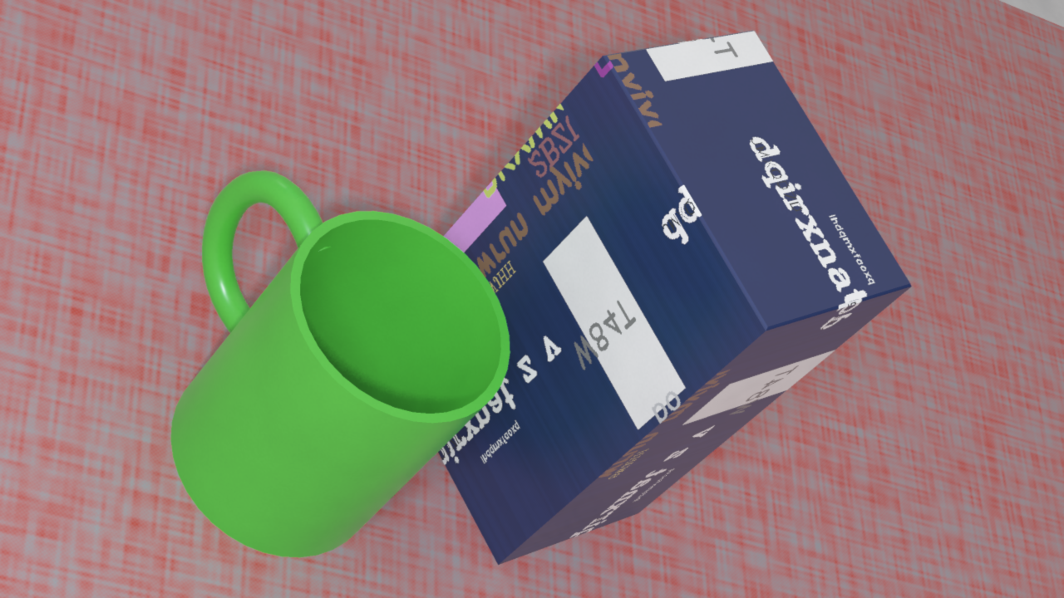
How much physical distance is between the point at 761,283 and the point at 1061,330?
1.208ft

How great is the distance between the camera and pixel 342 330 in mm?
701

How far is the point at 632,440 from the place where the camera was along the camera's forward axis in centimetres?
66.3

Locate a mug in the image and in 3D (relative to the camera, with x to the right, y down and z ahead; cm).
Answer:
[290,408], at (-7.0, 3.2, 62.9)

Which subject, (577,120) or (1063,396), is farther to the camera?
(1063,396)

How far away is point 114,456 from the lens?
671 mm

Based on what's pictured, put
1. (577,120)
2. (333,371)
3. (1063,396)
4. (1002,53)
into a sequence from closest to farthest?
(333,371) → (577,120) → (1063,396) → (1002,53)

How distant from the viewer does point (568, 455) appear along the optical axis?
687 mm

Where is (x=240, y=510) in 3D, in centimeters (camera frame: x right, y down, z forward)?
(-9.0, 6.5, 66.7)

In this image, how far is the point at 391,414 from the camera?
61.7cm

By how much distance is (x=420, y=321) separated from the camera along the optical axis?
684mm

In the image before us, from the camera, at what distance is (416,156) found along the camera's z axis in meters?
0.81

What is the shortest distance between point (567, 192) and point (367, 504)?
0.373ft

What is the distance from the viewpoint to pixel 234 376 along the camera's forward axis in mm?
648

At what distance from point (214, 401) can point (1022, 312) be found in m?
0.42

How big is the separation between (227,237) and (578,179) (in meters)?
0.12

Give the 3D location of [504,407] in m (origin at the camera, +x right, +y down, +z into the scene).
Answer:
(-0.009, 0.035, 0.706)

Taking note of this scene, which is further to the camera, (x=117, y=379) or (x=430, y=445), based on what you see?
(x=117, y=379)
